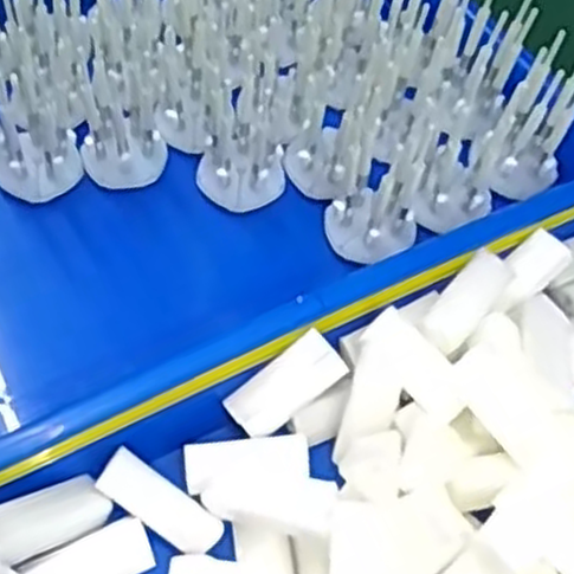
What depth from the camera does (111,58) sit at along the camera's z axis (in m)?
0.405

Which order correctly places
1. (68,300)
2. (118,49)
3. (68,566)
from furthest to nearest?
(118,49) > (68,300) > (68,566)

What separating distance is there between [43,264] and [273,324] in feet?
0.365

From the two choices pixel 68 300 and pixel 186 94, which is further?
pixel 186 94

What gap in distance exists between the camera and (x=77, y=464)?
31.5 centimetres

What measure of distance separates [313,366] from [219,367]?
0.121 feet

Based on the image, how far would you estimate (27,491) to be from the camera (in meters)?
0.305

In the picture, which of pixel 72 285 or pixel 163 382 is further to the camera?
pixel 72 285

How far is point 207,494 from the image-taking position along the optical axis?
32.2cm

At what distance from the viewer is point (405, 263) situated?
1.176ft

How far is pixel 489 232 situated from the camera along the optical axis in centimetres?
37.2

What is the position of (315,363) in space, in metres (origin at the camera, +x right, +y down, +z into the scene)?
(0.010, 0.028, 0.339)

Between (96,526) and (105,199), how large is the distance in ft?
0.483

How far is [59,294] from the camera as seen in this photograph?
36.7 centimetres

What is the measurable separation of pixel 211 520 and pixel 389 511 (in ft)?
0.207

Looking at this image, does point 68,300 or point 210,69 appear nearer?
point 68,300

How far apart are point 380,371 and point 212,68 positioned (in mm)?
165

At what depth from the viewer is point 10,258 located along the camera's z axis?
1.235 feet

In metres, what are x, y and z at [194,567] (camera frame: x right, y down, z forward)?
(-0.033, 0.096, 0.311)

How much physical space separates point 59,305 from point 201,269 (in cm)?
6.2

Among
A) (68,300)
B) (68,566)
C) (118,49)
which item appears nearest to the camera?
(68,566)

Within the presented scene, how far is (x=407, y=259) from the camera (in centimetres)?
35.9

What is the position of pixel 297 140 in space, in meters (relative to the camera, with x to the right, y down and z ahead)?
(0.004, -0.068, 0.409)
